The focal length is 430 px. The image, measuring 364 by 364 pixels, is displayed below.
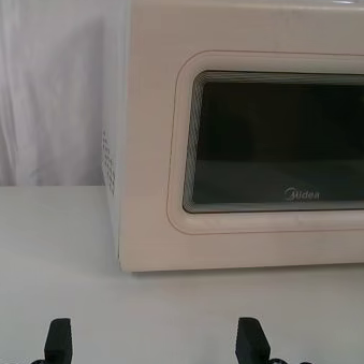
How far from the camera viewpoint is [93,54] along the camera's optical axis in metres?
0.623

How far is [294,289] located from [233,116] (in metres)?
0.176

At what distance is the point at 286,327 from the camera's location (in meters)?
0.361

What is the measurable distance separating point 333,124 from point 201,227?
0.146 m

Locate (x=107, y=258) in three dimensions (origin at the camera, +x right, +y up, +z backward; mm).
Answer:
(-78, -80, -439)

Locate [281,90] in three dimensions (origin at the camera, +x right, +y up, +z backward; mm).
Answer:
(80, 75, -360)

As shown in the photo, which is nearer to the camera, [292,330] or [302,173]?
[292,330]

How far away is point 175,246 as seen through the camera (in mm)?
392

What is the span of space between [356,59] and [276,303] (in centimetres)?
21.6

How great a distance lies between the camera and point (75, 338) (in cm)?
32.3

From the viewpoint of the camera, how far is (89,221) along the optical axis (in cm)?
51.3

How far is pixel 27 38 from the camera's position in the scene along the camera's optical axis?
0.593 m

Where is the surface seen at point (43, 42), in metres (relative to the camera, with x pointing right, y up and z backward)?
(-0.201, 0.204, -0.600)

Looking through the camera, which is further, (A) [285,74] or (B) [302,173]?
(B) [302,173]

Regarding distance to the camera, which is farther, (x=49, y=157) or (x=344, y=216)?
(x=49, y=157)

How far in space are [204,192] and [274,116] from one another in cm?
8.7

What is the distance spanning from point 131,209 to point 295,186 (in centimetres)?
15.4

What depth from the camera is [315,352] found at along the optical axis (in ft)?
1.102

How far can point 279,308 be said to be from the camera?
38.4cm

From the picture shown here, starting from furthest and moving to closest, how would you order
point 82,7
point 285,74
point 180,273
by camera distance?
point 82,7
point 180,273
point 285,74

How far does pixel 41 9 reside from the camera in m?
0.584

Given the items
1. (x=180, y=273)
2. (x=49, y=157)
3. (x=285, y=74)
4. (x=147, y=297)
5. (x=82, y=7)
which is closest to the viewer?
(x=285, y=74)

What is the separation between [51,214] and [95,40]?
0.269 meters
